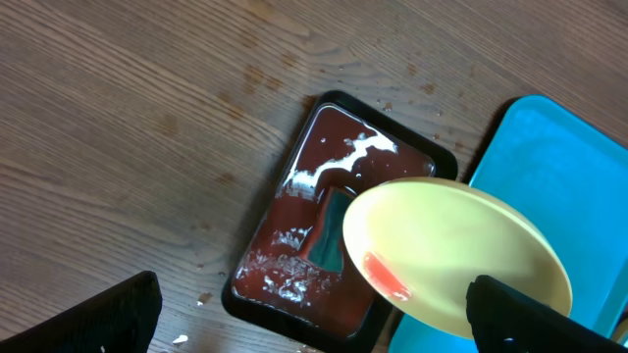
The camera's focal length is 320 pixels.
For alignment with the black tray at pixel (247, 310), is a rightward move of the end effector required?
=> no
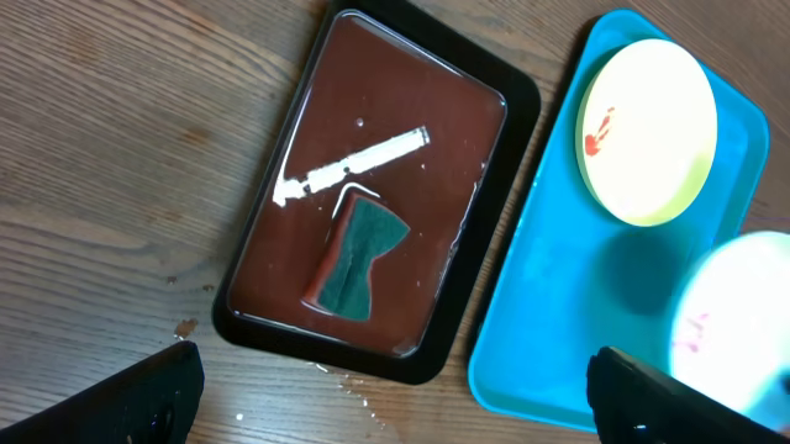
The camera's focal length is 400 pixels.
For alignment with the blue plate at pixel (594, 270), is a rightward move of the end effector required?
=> yes
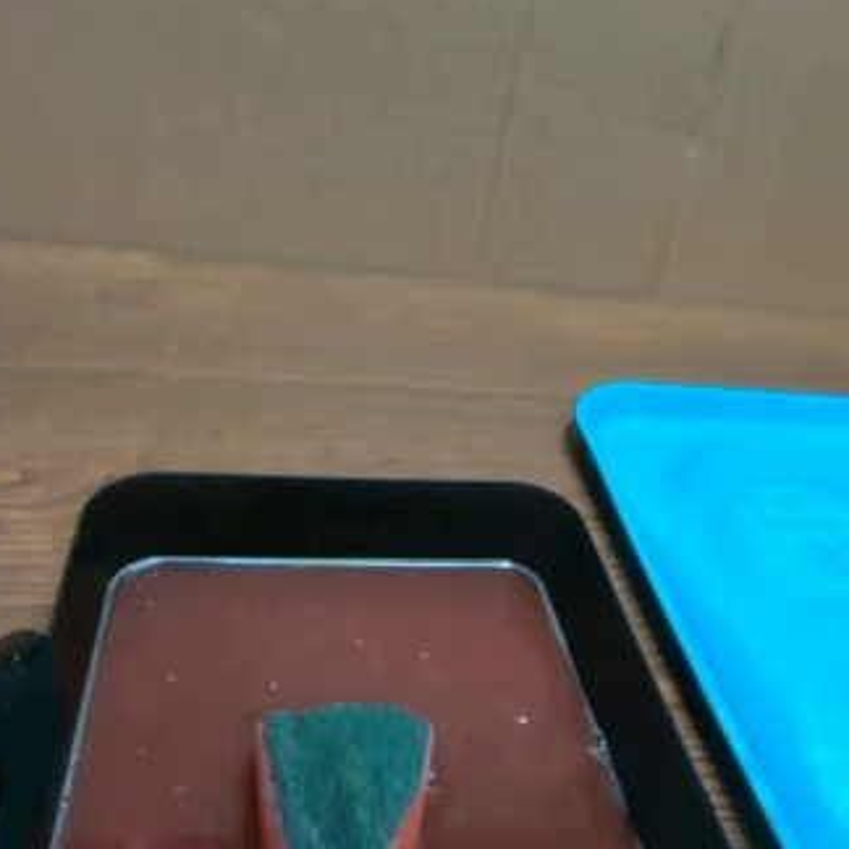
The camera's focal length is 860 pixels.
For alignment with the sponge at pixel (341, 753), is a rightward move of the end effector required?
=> no
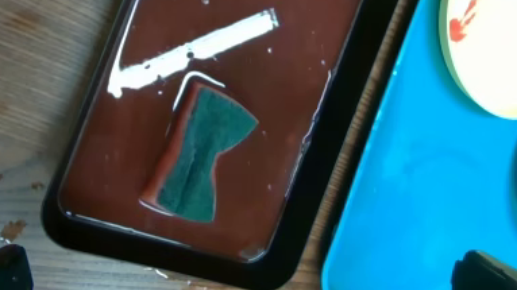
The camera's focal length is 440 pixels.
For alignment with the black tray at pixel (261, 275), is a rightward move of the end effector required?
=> yes
